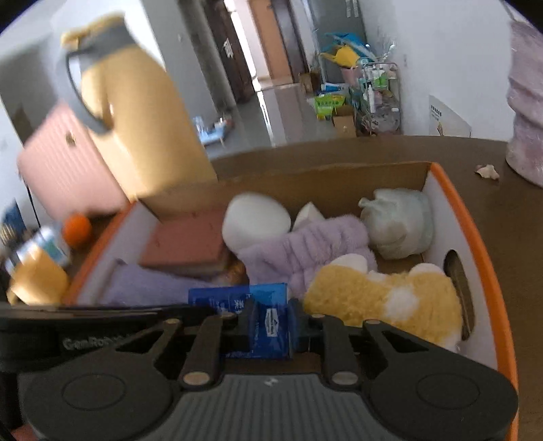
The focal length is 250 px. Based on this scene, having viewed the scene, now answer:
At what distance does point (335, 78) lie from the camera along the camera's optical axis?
225.3 centimetres

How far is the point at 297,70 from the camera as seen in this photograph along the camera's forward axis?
3.561 meters

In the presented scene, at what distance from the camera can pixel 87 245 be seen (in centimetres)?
38.6

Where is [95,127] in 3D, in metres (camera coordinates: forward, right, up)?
(0.212, -0.200, 0.132)

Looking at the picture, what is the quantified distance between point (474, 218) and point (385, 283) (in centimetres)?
18.9

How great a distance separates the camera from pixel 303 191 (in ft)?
0.753

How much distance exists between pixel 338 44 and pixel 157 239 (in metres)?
2.529

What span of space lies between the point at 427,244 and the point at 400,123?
185.9cm

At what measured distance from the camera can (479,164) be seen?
0.892ft

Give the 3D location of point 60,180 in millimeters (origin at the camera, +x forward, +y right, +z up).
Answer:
(355, -416, 123)

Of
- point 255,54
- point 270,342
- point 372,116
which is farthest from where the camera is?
point 255,54

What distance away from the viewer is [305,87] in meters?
3.184

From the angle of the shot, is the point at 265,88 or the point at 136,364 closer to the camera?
the point at 136,364

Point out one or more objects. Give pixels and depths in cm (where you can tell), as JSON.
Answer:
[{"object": "box", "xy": [475, 234], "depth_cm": 12.6}, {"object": "yellow mug", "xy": [37, 278]}, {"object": "pale green plush", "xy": [397, 227], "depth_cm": 17.5}, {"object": "yellow plush", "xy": [380, 299], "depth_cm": 12.9}, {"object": "pack", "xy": [234, 299], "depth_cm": 15.9}]

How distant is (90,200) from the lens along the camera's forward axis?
1.285ft

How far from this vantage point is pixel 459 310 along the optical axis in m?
0.116

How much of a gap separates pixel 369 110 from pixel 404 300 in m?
1.910

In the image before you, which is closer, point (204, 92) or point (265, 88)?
point (204, 92)
